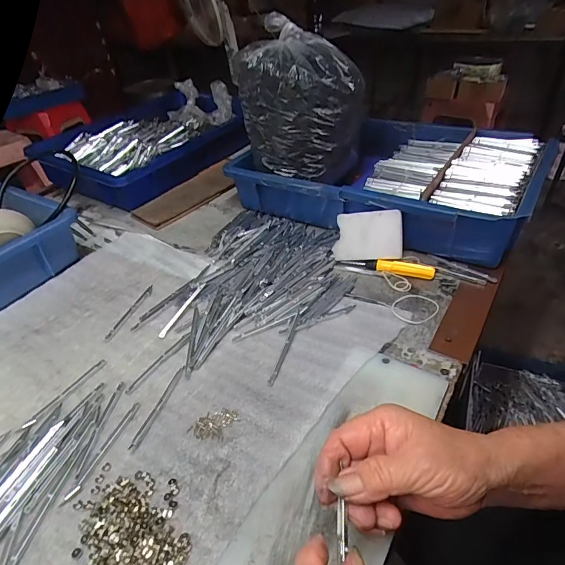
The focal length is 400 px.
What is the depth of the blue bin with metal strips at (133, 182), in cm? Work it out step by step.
Edge pixels: (53, 184), (242, 111)
Real size parallel to the image plane ≈ 39.0 cm
Apparent size = sqrt((242 - 53)^2 + (184 - 111)^2) = 203 px
Distance = focal length * real size / apparent size = 400 * 39.0 / 203 = 76.8 cm
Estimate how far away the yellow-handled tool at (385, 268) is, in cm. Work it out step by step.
Edge pixels: (336, 261), (436, 273)
Real size parallel to the image plane ≈ 12.8 cm
Apparent size = sqrt((436 - 336)^2 + (273 - 261)^2) = 101 px
Distance = focal length * real size / apparent size = 400 * 12.8 / 101 = 50.7 cm
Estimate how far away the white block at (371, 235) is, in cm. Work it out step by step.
Edge pixels: (332, 248), (402, 247)
Real size parallel to the image plane ≈ 9.1 cm
Apparent size = sqrt((402 - 332)^2 + (248 - 247)^2) = 70 px
Distance = focal length * real size / apparent size = 400 * 9.1 / 70 = 52.0 cm
